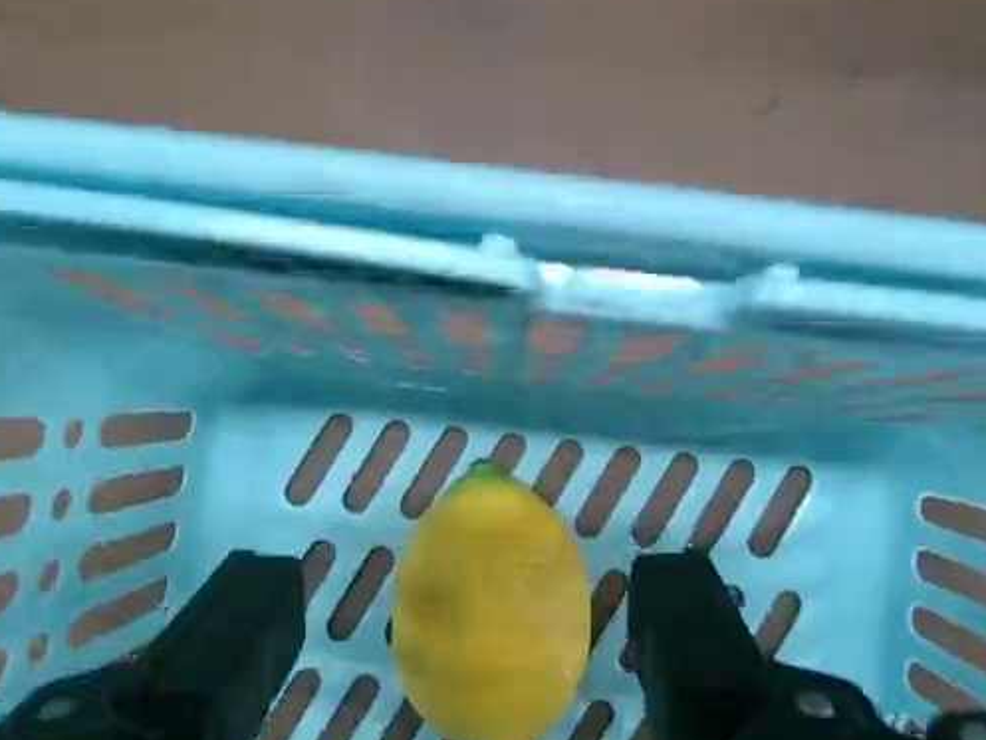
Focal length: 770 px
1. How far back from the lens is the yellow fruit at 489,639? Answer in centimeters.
22.8 cm
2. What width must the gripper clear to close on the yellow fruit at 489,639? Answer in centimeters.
6.5 cm
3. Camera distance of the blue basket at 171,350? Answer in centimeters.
23.9 cm
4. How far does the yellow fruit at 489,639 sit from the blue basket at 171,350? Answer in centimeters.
13.2 cm
